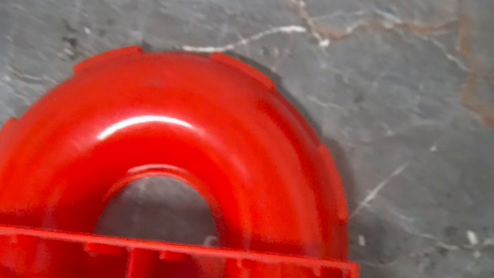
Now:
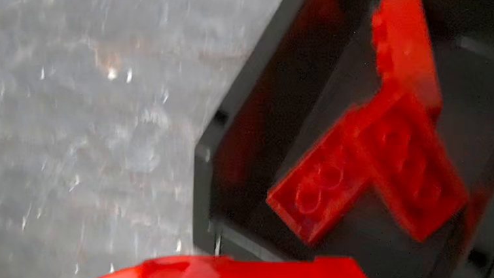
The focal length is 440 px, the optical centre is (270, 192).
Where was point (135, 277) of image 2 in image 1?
moved
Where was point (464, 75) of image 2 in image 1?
out of view
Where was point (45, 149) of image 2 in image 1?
out of view
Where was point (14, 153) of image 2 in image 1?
out of view
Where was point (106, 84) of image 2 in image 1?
out of view
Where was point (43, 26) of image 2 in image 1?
out of view
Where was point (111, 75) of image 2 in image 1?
out of view
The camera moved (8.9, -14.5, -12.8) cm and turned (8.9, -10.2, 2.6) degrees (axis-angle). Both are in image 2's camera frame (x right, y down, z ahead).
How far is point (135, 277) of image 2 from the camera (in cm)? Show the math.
Match in image 1: it moved, so can't triangulate
Depth by eye ≈ 9.3 cm
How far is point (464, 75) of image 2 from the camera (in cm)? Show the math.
Match in image 1: out of view, so can't triangulate
Depth by eye ≈ 24.2 cm
